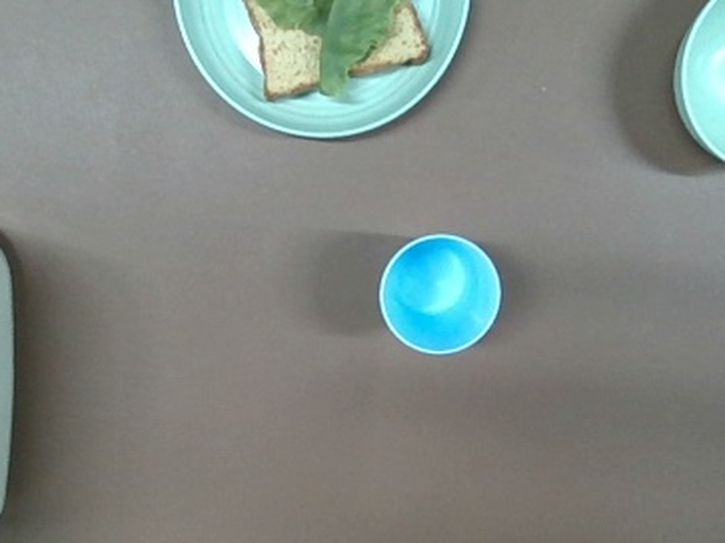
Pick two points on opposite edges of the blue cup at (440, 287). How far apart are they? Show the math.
Physical span ≈ 8.7 cm
Edges: (440, 234), (440, 354)
Span in pixels = 354 − 234 = 120 px
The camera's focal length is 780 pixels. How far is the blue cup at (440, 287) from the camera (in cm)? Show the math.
Depth = focal length × physical span / span in pixels = 780 × 8.7 / 120 = 56.5 cm
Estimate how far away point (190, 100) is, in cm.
54.9
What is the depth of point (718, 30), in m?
0.527
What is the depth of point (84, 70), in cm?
54.4
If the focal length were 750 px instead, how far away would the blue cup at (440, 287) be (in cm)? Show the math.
Depth = focal length × physical span / span in pixels = 750 × 8.7 / 120 = 54.4 cm
